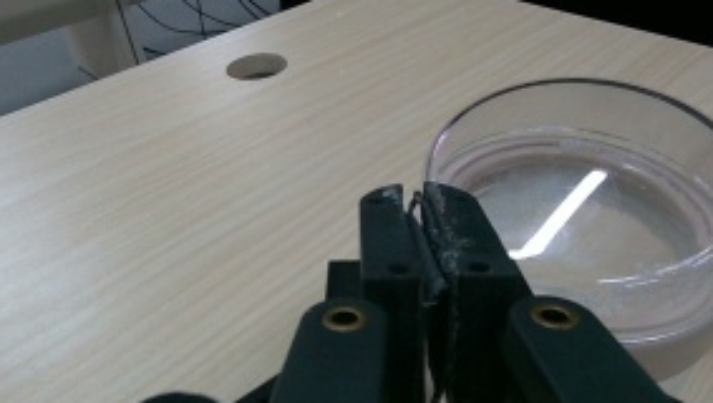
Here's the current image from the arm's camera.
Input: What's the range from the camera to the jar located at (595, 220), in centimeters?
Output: 15.2 cm
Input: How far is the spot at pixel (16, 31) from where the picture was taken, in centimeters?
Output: 123.9 cm
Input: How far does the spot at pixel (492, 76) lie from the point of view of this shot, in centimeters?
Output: 40.2 cm
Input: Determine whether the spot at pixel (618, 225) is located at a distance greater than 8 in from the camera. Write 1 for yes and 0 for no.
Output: 0
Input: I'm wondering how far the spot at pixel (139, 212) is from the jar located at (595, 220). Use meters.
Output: 0.234 m
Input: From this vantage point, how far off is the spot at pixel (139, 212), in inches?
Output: 11.6 in
